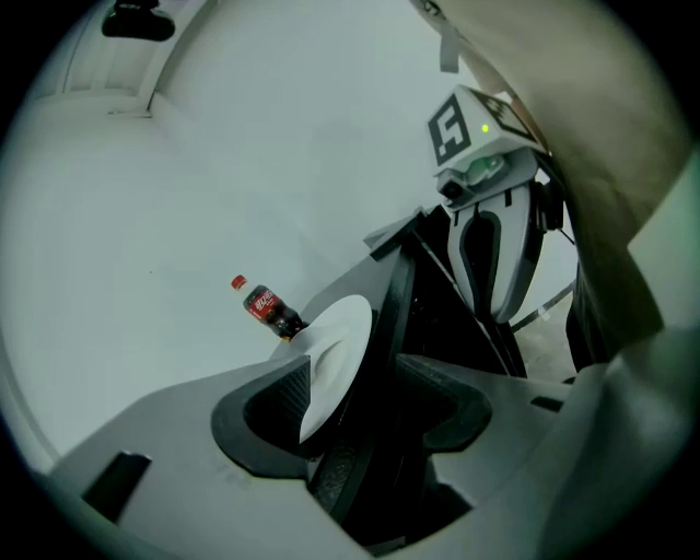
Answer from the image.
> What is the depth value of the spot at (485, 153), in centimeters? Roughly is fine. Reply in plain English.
The camera sees the spot at (485, 153) at a depth of 8 cm.
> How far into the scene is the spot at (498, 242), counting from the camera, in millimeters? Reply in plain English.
The spot at (498, 242) lies at roughly 101 mm from the camera.
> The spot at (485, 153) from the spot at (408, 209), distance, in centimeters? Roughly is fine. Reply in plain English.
distance from the spot at (485, 153) to the spot at (408, 209) is roughly 52 cm
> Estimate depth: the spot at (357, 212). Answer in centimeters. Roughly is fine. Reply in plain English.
Along the camera's viewing axis, the spot at (357, 212) is 60 cm out.
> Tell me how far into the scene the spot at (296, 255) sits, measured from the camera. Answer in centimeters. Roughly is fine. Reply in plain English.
The z-distance from the camera to the spot at (296, 255) is 68 cm.
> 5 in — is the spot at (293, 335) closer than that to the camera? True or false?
False.
